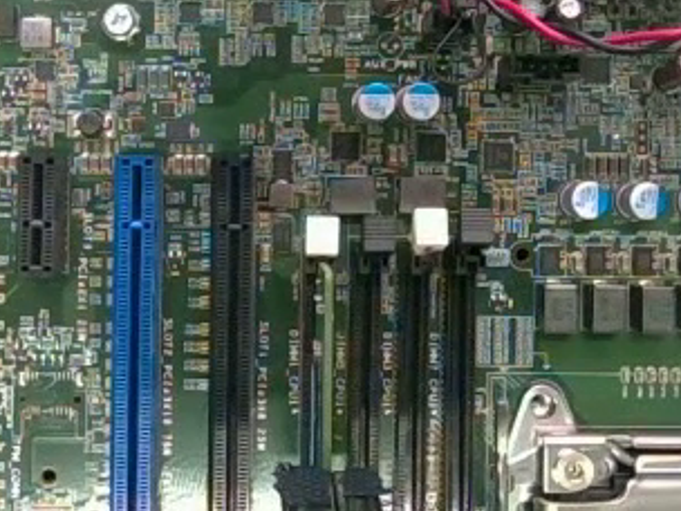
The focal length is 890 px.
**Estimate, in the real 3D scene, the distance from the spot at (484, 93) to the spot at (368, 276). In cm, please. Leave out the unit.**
4.8

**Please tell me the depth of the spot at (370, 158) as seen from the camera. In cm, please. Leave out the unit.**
19.3

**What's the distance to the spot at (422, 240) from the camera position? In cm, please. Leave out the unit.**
17.7

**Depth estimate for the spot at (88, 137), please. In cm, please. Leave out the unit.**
18.8

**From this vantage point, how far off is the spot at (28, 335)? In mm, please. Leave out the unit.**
190

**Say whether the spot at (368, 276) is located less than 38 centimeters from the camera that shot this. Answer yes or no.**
yes

